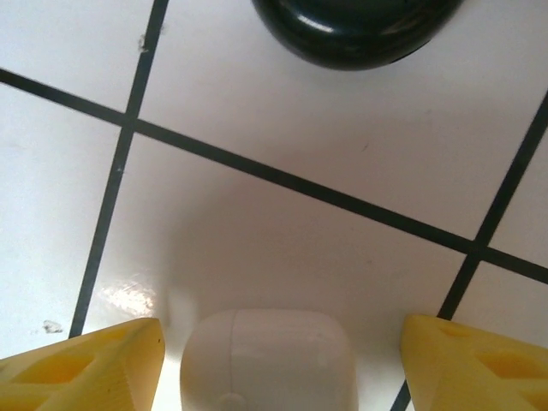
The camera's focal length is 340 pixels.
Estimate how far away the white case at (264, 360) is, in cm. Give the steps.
Real size ≈ 4.6 cm
Edge pixels: (182, 360), (354, 360)
Size in pixels = 354 - 182 = 172 px
Distance from the camera = focal length * real size / size in pixels = 340 * 4.6 / 172 = 9.1 cm
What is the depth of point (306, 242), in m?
0.093
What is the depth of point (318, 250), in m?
0.093
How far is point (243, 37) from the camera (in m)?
0.086
